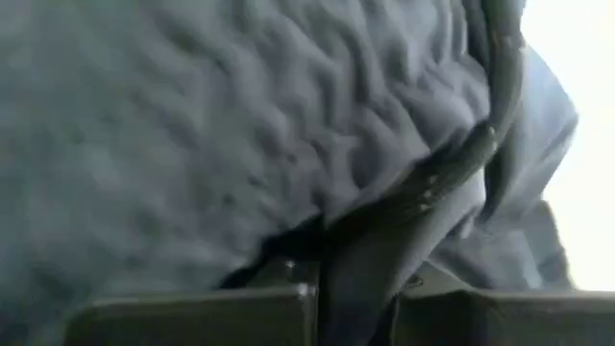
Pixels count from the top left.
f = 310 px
pixel of the dark garment:
(355, 264)
camera-to-surface at (248, 111) distance (cm):
8
